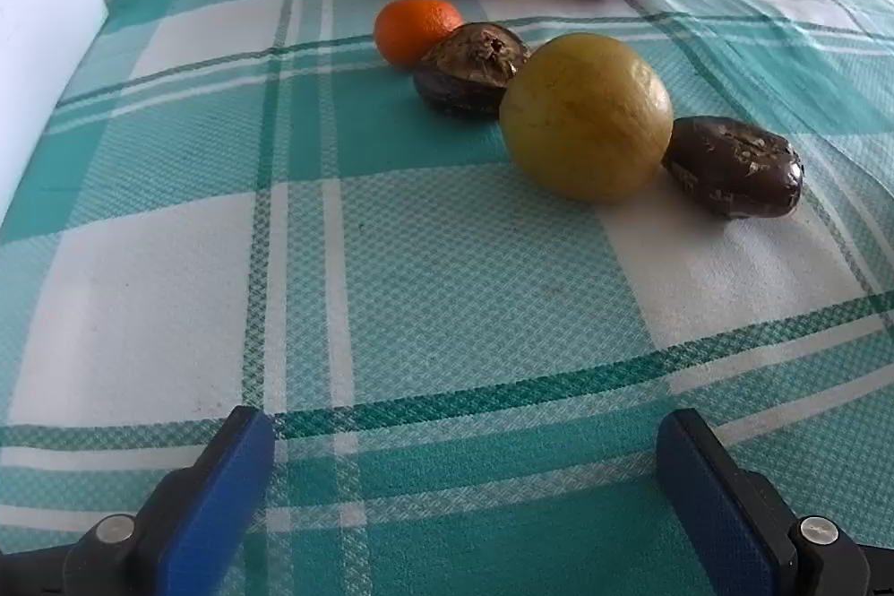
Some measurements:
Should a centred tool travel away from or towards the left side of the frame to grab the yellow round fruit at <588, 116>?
away from
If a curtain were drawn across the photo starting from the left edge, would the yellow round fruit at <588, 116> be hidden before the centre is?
no
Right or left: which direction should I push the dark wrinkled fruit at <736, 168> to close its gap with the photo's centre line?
left
